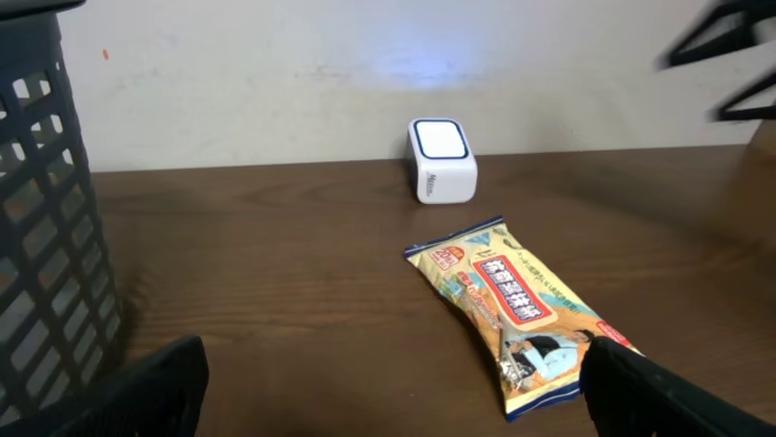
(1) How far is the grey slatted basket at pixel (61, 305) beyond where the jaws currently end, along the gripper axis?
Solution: 4.8 in
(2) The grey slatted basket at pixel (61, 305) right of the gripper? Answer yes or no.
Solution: No
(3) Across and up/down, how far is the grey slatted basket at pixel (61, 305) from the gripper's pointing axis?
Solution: Left 8.1 in, down 3.2 in
